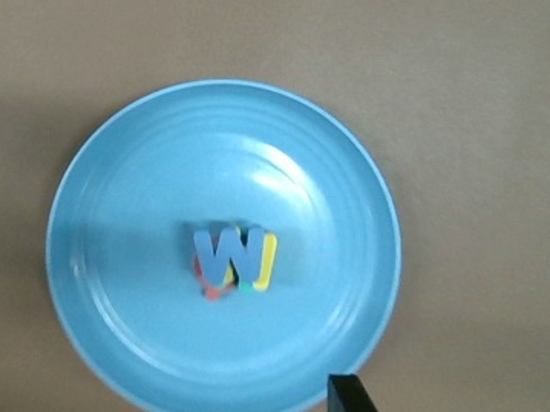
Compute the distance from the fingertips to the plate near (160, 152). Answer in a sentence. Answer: The distance separating the plate from the fingertips is 0.195 metres.
